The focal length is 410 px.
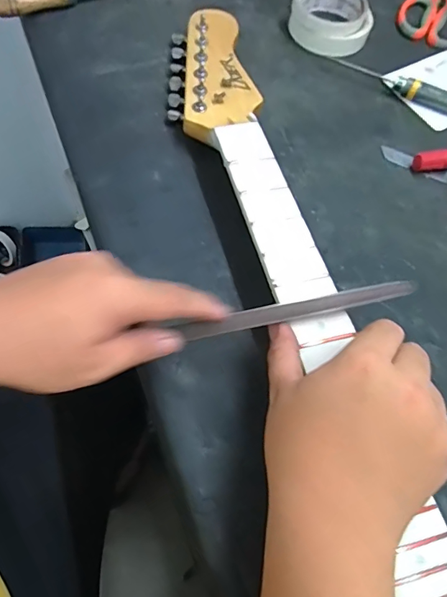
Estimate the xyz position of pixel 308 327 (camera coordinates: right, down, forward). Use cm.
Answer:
(6.1, 2.4, 31.9)

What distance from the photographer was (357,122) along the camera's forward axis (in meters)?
0.491

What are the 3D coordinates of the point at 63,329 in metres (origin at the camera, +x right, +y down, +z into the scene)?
(-0.090, 0.018, 0.222)

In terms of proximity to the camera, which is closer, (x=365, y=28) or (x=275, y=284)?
(x=275, y=284)

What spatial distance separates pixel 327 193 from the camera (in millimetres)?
438

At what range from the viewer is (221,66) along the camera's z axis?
0.465m

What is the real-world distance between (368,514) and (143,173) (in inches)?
13.54

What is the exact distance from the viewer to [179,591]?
0.864 metres

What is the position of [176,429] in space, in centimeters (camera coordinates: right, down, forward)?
(-3.6, 9.9, 29.6)

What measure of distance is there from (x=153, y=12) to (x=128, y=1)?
0.036 m

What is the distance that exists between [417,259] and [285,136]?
180 millimetres

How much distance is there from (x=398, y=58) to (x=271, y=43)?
0.148 metres

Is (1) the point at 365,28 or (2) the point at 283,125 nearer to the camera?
(2) the point at 283,125

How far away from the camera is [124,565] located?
3.000 ft

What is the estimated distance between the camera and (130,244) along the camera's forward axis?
379mm

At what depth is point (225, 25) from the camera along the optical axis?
1.629 feet

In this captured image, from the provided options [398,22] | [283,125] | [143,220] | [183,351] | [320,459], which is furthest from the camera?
[398,22]

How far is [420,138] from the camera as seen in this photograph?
1.620 ft

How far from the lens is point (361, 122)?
0.491 metres

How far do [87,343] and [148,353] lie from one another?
4.9 cm

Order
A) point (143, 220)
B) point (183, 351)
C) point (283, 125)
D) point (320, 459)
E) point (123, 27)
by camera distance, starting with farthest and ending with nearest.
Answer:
1. point (123, 27)
2. point (283, 125)
3. point (143, 220)
4. point (183, 351)
5. point (320, 459)

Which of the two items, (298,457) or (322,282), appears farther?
(322,282)

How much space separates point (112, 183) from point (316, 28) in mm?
309
